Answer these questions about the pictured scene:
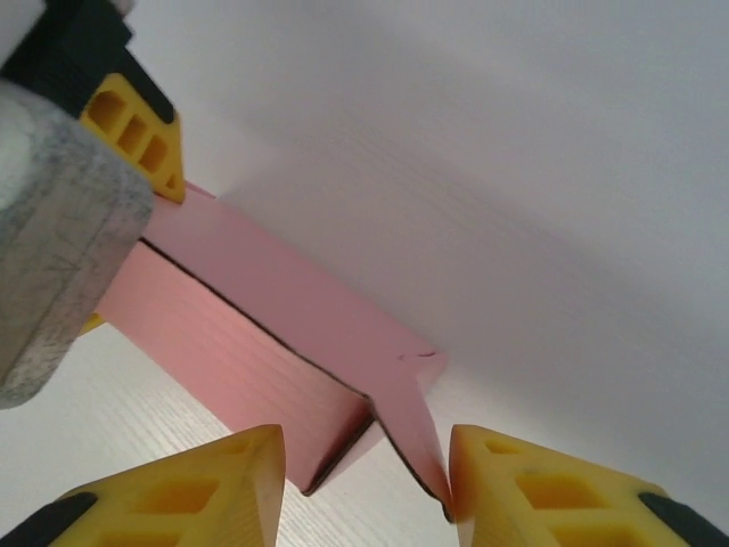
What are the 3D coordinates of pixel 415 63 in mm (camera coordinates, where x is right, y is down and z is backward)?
(27, -116, -246)

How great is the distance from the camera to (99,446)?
0.746 ft

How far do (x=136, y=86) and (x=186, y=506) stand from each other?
4.60 inches

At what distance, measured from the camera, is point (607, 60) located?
224mm

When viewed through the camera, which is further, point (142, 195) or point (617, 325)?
point (617, 325)

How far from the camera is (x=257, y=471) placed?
0.238ft

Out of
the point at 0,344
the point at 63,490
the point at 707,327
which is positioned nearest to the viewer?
the point at 0,344

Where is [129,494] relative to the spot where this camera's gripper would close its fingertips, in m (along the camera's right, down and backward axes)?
(-0.035, -0.004, 0.030)

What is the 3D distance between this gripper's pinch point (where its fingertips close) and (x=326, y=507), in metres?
0.126

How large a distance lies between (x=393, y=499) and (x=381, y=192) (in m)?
0.146

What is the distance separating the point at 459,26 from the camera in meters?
0.246

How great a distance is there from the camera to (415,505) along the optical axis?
19.0 centimetres

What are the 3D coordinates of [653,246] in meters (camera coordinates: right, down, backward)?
(0.128, -0.012, -0.198)

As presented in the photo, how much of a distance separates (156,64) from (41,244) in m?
0.274

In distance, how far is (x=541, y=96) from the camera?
0.742ft

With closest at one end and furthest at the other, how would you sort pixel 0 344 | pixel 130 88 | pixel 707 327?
1. pixel 0 344
2. pixel 130 88
3. pixel 707 327

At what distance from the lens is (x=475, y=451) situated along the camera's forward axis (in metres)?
0.078

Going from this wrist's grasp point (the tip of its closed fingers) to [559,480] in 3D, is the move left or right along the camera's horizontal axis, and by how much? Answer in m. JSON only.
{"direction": "right", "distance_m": 0.030}

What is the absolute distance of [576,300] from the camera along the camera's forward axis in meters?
0.198

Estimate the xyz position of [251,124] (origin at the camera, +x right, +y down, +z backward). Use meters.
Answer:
(-0.067, -0.086, -0.257)

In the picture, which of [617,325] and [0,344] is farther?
[617,325]

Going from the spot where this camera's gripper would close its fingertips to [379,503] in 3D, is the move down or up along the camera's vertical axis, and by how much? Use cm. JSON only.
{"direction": "down", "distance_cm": 6.5}

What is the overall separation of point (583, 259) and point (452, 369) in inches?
3.08

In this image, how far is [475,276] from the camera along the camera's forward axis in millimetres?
210

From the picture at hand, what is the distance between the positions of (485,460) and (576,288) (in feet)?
0.486

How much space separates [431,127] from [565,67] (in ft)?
0.245
